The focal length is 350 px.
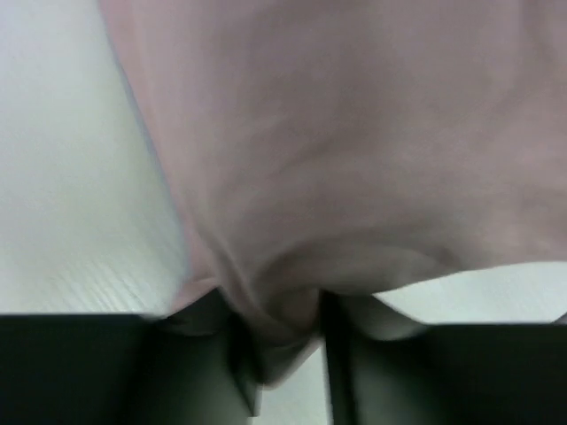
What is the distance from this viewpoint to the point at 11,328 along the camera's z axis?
0.034 meters

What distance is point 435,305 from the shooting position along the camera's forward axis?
0.171 m

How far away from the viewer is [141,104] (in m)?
0.149

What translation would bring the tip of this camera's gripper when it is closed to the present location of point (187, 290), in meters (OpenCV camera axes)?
(-0.046, 0.016, 0.006)

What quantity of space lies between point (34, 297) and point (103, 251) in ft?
0.115

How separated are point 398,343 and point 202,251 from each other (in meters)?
0.124

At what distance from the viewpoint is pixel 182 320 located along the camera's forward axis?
76 mm

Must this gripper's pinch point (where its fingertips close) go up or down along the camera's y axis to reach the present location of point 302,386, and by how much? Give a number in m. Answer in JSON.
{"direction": "down", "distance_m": 0.064}

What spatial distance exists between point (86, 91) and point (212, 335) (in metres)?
0.135

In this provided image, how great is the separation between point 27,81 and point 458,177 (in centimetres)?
18.0

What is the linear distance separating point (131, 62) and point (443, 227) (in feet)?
0.480

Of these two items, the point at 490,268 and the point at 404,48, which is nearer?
the point at 404,48

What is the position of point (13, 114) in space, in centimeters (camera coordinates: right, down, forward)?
(-11.5, -4.1, 14.4)

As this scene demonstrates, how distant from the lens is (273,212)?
117 millimetres

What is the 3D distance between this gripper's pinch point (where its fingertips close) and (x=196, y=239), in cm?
4.3

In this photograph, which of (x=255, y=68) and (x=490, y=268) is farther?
(x=490, y=268)

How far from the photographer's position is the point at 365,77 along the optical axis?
0.394 feet

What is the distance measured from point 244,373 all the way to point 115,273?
0.096 metres

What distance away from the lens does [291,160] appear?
11.9 centimetres

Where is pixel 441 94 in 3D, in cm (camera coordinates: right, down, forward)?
(5.7, -4.4, 12.8)

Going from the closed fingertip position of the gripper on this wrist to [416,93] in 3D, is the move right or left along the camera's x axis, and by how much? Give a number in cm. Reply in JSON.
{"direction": "right", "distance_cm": 4.6}

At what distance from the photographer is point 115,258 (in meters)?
0.151

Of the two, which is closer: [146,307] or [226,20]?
[226,20]

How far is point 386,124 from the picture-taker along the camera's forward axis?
12.3 centimetres

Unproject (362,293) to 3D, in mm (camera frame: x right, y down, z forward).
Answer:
(22, 23, 100)
